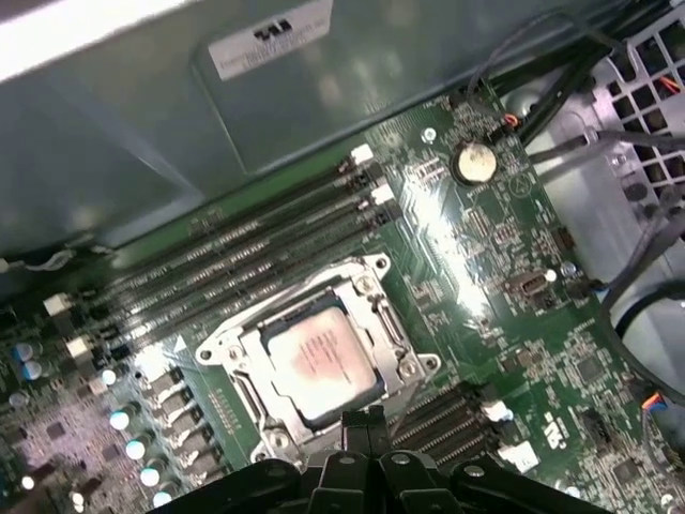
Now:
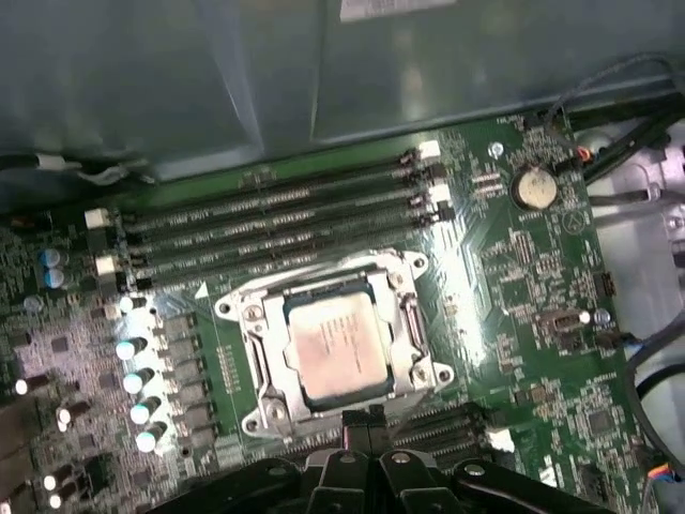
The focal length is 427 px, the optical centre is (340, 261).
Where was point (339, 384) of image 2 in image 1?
[333, 399]
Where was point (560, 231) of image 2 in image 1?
[509, 198]
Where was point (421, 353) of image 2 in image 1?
[403, 349]
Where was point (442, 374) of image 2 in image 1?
[429, 363]
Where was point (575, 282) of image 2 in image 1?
[535, 242]
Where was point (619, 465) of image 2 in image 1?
[616, 403]
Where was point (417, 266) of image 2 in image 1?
[380, 266]
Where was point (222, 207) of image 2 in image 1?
[178, 258]
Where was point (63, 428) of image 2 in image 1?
[80, 509]
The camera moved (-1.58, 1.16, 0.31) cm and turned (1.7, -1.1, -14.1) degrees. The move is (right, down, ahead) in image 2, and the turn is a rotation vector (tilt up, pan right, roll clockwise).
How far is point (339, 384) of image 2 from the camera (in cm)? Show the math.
In image 1: (333, 399)
Lens distortion: small
Corrected for the turn = (333, 399) rotated by (-1.7, 1.1, 14.1) degrees = (306, 408)
Shift in x = 306 - 339 = -33 px
Pixels from centre = 306 - 340 = -34 px
Depth = (focal length * move right - pixels from centre * move ahead) / shift = (427 * (-1.58) - (-34) * 0.31) / (-33) = (-674.66 - (-10.54)) / (-33) = -664.12 / (-33) = 20.1 cm
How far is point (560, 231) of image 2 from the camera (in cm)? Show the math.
In image 1: (509, 198)
Lens distortion: small
Corrected for the turn = (509, 198) rotated by (-1.7, 1.1, 14.1) degrees = (527, 255)
Shift in x = 527 - 560 = -33 px
Pixels from centre = 527 - 340 = 187 px
Depth = (focal length * move right - pixels from centre * move ahead) / shift = (427 * (-1.58) - 187 * 0.31) / (-33) = (-674.66 - 57.97) / (-33) = -732.63 / (-33) = 22.2 cm
